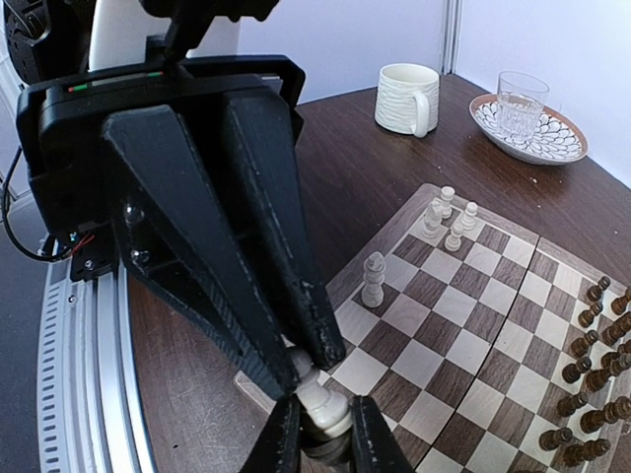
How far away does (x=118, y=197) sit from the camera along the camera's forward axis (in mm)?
81

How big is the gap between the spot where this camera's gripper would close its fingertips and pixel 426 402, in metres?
0.149

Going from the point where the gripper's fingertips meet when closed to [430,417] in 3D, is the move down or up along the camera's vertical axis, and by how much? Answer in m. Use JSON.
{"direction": "down", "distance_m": 0.072}

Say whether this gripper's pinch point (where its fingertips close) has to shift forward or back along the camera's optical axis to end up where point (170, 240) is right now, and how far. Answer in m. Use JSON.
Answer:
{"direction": "back", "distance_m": 0.018}

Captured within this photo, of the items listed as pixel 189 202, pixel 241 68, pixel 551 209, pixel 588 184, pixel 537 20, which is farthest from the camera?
pixel 537 20

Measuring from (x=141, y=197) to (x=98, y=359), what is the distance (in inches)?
11.39

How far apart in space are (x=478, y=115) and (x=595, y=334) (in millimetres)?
397

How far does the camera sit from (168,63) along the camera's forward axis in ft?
0.281

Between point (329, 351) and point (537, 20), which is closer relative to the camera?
point (329, 351)

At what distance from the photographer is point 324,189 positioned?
15.98 inches

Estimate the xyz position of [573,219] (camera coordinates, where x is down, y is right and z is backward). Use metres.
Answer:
(-0.019, 0.323, -0.343)

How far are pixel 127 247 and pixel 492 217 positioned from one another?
0.332 m

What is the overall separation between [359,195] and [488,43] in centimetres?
50.8

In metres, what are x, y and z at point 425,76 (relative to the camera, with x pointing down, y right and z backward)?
(-0.245, 0.163, -0.464)

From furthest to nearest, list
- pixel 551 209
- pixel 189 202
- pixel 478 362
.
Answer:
pixel 551 209
pixel 478 362
pixel 189 202

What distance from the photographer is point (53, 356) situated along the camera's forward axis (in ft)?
0.845

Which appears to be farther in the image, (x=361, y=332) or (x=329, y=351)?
(x=361, y=332)

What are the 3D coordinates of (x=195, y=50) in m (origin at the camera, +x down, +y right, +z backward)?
(-0.061, -0.041, -0.094)

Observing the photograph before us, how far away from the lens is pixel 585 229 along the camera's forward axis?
331 millimetres

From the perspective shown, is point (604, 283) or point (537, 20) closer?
point (604, 283)

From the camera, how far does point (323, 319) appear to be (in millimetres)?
80

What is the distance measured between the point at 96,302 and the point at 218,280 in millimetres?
333

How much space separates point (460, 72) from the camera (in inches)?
27.00

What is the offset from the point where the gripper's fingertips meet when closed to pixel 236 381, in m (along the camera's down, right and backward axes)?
(0.056, -0.065, -0.136)

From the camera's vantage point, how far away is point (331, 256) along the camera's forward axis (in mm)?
333

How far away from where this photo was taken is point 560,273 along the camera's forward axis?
264 mm

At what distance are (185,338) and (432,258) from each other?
0.236m
